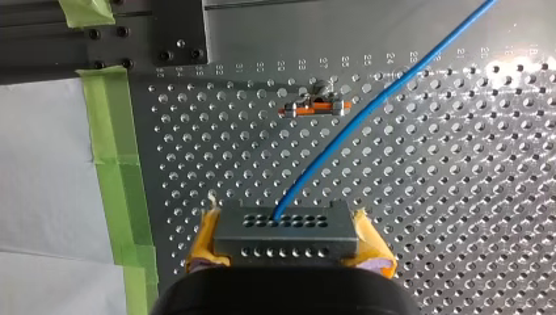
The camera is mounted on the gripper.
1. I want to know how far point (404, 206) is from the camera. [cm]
It's about 39.1 cm away.
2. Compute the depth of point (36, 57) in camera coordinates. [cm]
It's 41.1 cm away.
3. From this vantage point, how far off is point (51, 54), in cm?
Around 40.7 cm.
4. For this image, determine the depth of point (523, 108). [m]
It's 0.354 m away.
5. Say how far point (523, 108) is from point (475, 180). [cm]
~7.6 cm
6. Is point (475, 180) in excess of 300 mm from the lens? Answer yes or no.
yes
